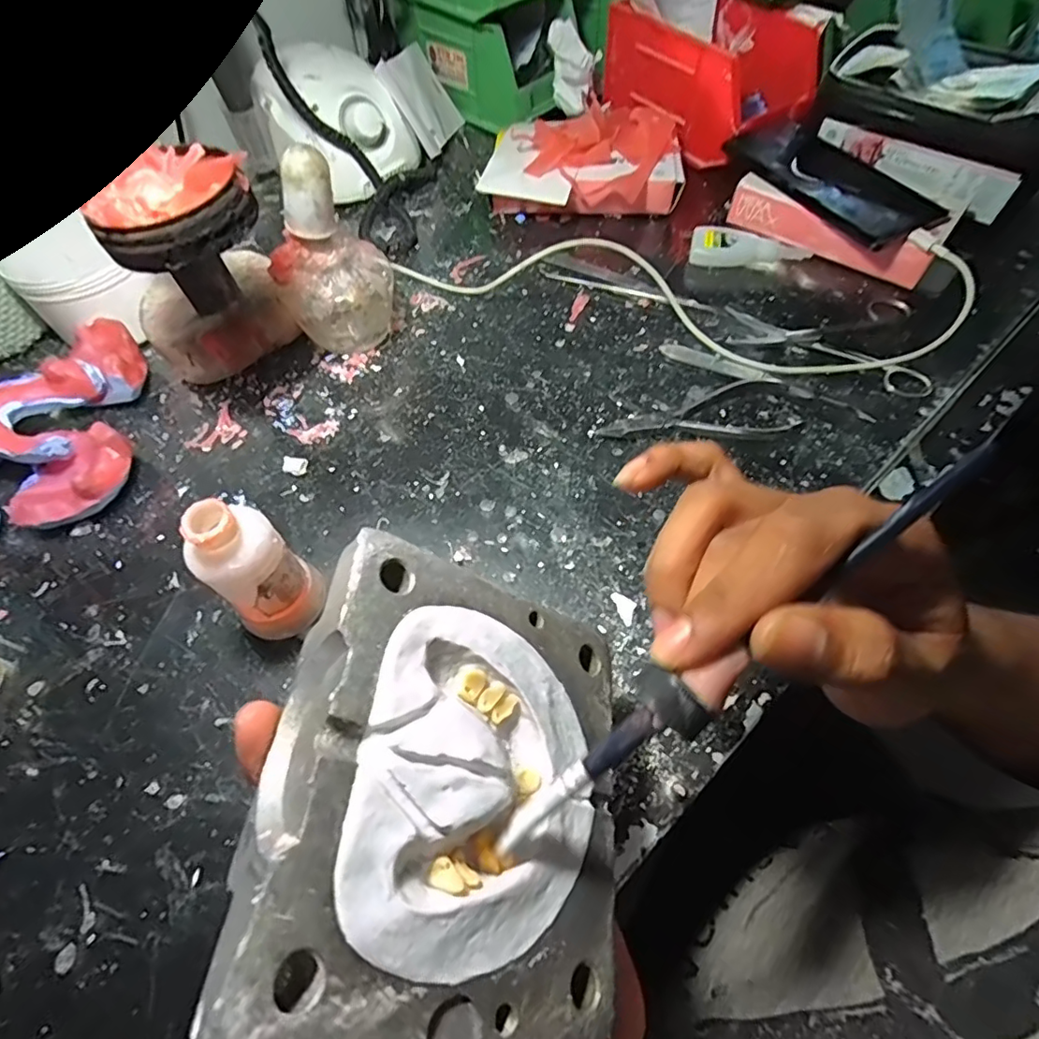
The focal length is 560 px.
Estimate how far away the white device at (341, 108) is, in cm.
48.7
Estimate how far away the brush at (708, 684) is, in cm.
15.0
